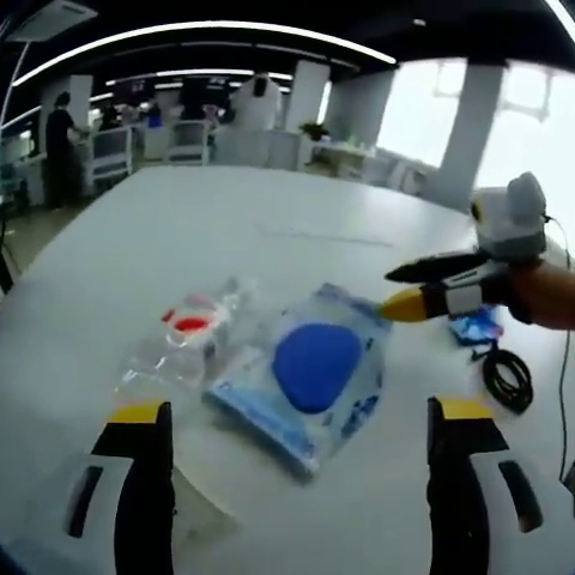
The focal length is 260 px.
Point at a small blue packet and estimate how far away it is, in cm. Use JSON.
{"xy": [477, 328], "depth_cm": 32.8}
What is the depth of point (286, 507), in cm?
13.8
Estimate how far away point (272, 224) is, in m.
0.49
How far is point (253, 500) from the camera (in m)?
0.14
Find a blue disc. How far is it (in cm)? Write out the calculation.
Pixel: (318, 358)
Edges: (279, 343), (347, 383)
Apparent span = √((347 - 279)² + (383 - 343)²) = 79 px
True span ≈ 7.6 cm
Distance from the camera = focal length · true span / apparent span = 260 · 7.6 / 79 = 25.0 cm
